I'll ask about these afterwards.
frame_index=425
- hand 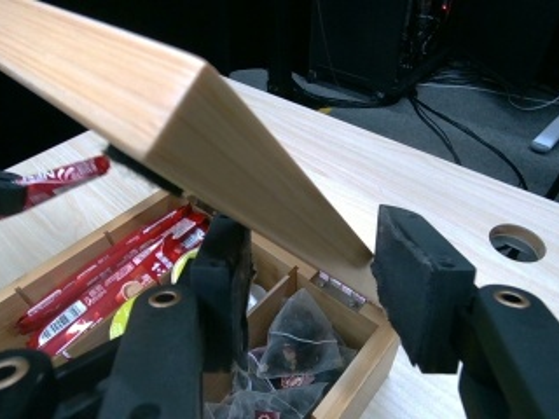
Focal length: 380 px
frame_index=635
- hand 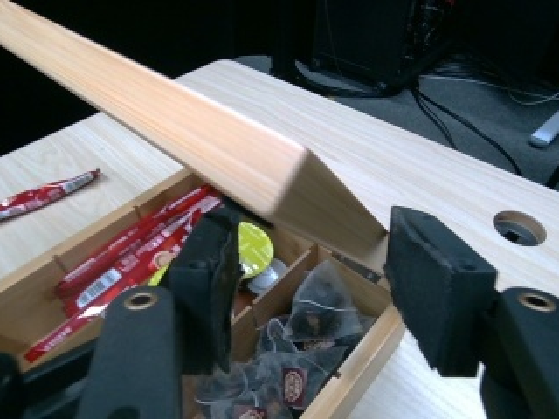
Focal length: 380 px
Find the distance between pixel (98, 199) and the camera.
43.4 centimeters
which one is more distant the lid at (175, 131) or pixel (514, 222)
pixel (514, 222)
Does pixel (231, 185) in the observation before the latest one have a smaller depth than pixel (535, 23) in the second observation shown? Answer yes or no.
yes
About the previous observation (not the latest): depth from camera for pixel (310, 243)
8.0 centimeters
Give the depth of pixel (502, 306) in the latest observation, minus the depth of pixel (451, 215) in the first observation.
-33.3 centimeters
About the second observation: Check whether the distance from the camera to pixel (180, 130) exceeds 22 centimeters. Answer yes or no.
no
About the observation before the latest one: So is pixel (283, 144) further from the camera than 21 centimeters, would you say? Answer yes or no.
yes
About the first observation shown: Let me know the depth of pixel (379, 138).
50.8 centimeters
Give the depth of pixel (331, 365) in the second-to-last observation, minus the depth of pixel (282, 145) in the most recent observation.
15.5 centimeters
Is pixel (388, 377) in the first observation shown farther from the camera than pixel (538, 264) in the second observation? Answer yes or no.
no
